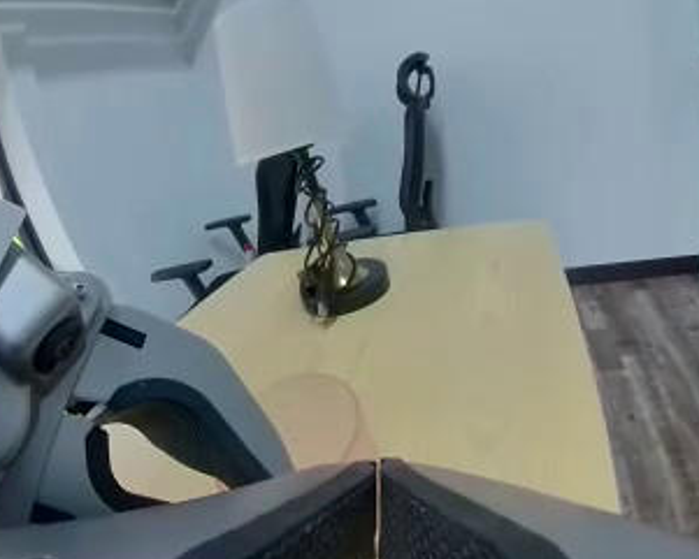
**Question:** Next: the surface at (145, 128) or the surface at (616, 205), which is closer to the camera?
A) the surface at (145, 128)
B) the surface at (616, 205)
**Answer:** B)

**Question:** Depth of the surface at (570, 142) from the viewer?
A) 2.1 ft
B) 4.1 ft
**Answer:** B)

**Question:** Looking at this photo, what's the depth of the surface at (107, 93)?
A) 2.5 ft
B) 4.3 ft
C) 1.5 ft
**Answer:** B)

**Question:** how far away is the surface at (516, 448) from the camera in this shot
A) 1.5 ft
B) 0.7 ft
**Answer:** B)

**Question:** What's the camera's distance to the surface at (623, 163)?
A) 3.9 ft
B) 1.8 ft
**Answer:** A)

